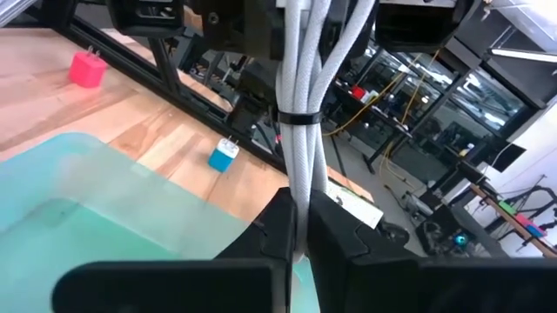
(1) What's the as-the-crow-flies distance from the pink cube seen at (85, 68) to the small blue cube seen at (224, 155)? Give it in cm. Format: JSON
Solution: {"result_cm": 22.6}
(2) will need to grip the small blue cube seen at (224, 155), how wide is it
Give it in cm. Format: JSON
Solution: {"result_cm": 3.4}
(3) Please tell me how long the small blue cube seen at (224, 155) is. Give it in cm. Format: JSON
Solution: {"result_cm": 5.1}
